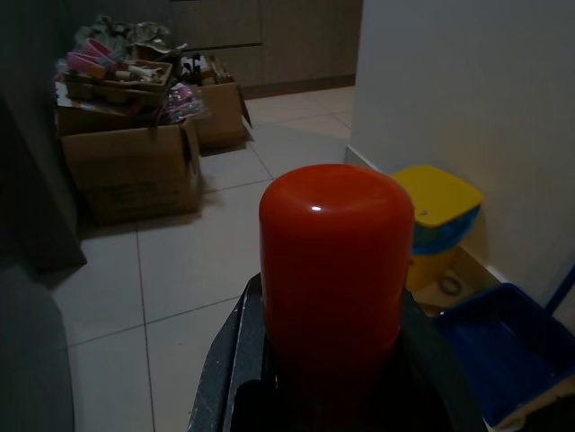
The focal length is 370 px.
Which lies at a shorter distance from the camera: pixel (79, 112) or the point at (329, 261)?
point at (329, 261)
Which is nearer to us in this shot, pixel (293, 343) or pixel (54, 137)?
pixel (293, 343)
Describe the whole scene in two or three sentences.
This is a dimly lit indoor space with large pale floor tiles and cabinets at the back. A glossy red, rounded object stands out in the foreground, held by dark parts that look like a gripper. Cardboard boxes piled with mixed items sit to the left, and plastic containers stand by a pale wall to the right.
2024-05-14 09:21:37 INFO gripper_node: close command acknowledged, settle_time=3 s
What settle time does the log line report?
3 s
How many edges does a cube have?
12 edges
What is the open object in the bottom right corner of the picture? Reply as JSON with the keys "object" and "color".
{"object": "open plastic tray or bin", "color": "blue"}
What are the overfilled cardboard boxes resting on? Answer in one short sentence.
They are resting on the tiled floor.
